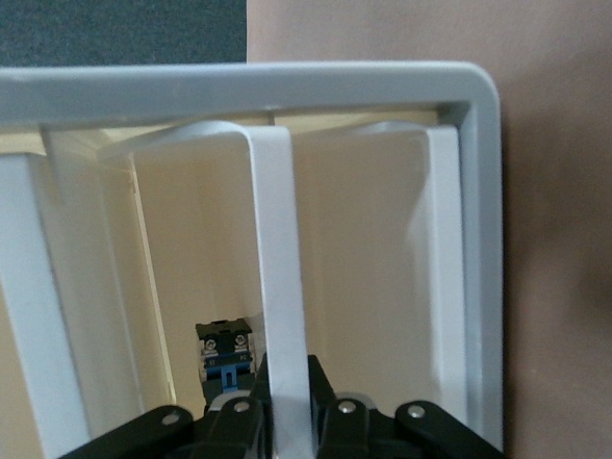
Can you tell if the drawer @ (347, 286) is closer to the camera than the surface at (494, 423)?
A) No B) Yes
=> A)
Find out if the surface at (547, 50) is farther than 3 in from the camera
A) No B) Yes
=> B)
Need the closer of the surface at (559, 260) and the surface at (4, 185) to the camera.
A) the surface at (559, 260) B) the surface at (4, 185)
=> B)
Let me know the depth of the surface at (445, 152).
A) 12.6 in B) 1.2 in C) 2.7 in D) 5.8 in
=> D)
